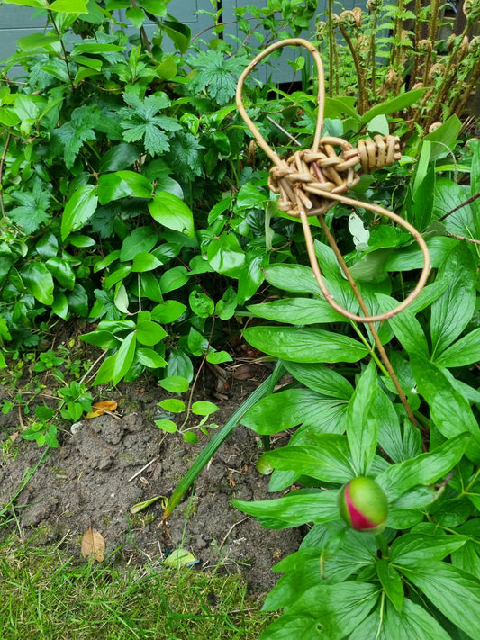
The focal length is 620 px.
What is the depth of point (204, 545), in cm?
78.3
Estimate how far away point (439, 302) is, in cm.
65.7
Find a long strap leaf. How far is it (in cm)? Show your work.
Location: (221, 437)
Edge pixels: (162, 518), (281, 365)
Apparent size = √((281 − 162)² + (518 − 365)²) = 194 px
True size ≈ 23.9 cm
Depth = focal length × true size / apparent size = 620 × 23.9 / 194 = 76.4 cm
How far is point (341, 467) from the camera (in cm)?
55.1
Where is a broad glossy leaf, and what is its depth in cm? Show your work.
Location: (305, 344)
Edge pixels: (243, 335), (367, 352)
Apparent size = √((367 − 243)² + (352 − 335)²) = 125 px
True size ≈ 13.8 cm
Depth = focal length × true size / apparent size = 620 × 13.8 / 125 = 68.4 cm
